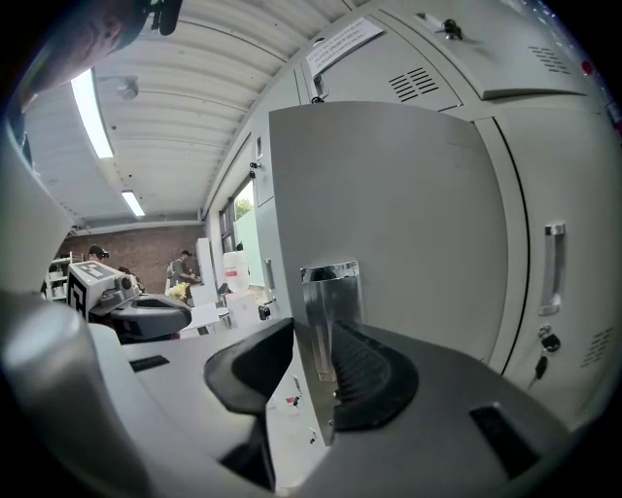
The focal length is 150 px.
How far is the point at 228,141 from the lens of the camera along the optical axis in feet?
5.667

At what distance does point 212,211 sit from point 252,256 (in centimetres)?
232.0

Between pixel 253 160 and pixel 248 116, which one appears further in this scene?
pixel 248 116

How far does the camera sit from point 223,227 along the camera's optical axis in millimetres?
3685

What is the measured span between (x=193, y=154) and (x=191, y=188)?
4.159ft

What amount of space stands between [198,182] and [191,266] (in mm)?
2653

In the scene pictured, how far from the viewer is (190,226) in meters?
3.841

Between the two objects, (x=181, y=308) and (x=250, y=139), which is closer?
(x=181, y=308)

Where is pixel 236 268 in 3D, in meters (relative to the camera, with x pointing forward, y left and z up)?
(1.575, 0.871, -0.245)

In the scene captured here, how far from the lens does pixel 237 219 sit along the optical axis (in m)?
2.876

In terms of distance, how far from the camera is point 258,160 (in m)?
0.465

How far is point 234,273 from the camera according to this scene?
156.2 cm

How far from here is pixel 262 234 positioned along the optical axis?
1.530 feet

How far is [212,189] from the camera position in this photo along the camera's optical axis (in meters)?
2.599

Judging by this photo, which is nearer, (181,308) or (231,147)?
(181,308)

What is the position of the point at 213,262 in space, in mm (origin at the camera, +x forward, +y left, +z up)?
(3469, 2631, -385)

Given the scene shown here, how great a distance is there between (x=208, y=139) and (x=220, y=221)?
8.257 feet
